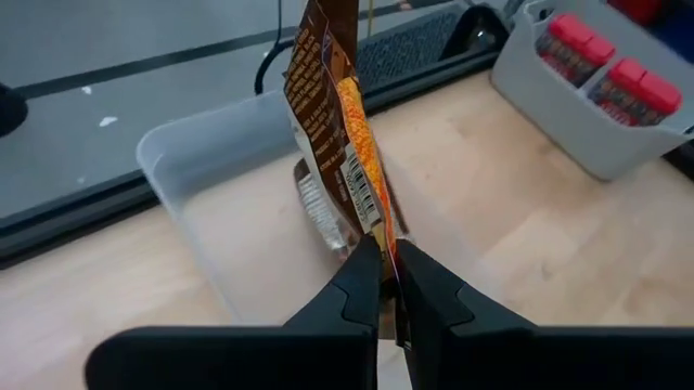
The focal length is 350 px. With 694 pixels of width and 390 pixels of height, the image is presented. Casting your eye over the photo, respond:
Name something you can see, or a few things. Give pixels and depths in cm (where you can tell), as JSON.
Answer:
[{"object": "clear plastic bin", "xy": [206, 172]}, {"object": "counter", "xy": [521, 226], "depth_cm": 29.9}]

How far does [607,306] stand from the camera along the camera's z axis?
0.908ft

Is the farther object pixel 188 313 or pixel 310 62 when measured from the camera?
pixel 188 313

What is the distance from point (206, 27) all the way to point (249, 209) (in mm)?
1677

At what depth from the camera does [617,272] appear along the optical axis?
0.974ft

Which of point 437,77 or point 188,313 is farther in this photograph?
point 437,77

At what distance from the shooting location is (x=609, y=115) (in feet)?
1.08

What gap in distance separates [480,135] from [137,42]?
1626 millimetres

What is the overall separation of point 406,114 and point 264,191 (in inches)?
6.34

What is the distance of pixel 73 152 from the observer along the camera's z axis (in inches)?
45.45

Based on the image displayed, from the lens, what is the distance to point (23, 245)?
0.19 m

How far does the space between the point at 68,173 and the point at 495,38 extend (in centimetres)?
128.5

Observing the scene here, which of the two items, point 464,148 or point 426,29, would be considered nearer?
point 464,148

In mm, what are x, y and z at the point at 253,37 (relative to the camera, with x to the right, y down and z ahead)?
(-454, -755, 1639)

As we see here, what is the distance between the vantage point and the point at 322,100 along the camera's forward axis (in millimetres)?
123

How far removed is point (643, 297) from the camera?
0.29 metres

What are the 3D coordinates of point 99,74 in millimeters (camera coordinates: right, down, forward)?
(-967, -479, 1340)

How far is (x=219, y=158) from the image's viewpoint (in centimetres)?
22.9
